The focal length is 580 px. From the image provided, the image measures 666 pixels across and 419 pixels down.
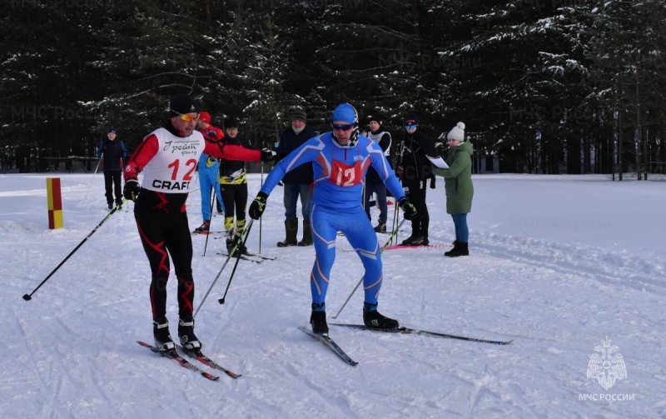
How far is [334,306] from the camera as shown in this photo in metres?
5.68

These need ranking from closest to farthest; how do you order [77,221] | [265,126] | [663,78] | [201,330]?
[201,330] → [77,221] → [663,78] → [265,126]

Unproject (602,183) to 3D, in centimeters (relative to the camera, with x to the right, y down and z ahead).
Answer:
(927, -89, 2000)

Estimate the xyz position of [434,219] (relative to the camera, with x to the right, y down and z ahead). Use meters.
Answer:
(2.06, 0.20, 11.82)

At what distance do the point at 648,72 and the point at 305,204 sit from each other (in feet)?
65.6

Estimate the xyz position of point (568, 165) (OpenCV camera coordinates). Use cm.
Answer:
(1351, -253, 3338)

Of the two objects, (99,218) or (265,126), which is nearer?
(99,218)

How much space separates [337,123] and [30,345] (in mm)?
2991

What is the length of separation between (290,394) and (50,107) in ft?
121

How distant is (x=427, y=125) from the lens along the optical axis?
30828 mm

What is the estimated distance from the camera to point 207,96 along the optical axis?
33656 millimetres

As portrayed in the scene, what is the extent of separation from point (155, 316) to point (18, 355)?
102cm

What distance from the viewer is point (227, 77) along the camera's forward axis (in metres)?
32.5

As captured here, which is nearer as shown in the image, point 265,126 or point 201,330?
point 201,330

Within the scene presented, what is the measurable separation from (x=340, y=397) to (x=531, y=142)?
2840 centimetres

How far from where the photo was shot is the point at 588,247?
796 cm

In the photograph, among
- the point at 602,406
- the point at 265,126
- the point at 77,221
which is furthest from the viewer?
the point at 265,126

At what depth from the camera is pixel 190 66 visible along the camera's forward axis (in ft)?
107

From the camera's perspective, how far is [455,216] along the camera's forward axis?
8.11 metres

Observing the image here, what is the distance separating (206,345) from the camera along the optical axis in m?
4.58

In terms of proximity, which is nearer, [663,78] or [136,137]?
[663,78]

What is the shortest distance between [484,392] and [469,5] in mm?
29553

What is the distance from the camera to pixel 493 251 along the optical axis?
8398mm
